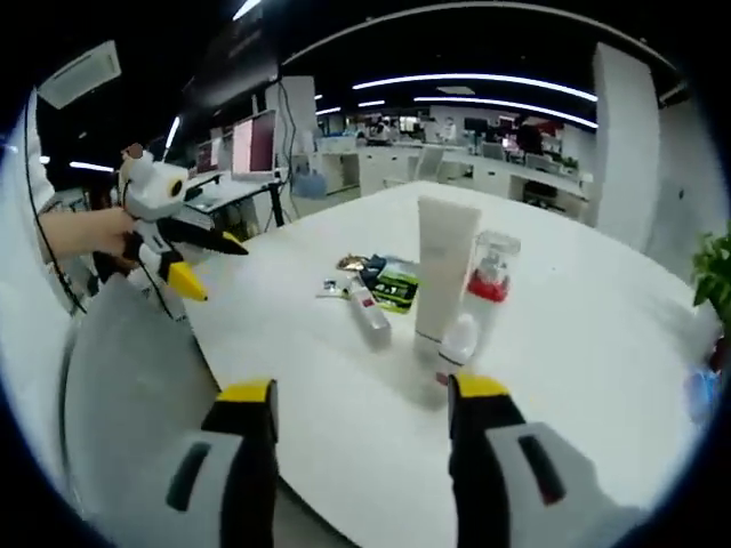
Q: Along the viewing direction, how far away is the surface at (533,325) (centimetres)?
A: 29.6 centimetres
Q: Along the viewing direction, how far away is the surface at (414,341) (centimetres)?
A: 29.9 centimetres
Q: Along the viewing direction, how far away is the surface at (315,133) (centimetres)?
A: 368.9 centimetres
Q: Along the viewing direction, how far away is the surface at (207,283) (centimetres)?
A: 44.4 centimetres
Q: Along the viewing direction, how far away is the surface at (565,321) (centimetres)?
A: 29.0 centimetres
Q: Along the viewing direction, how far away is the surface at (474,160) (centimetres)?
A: 233.7 centimetres
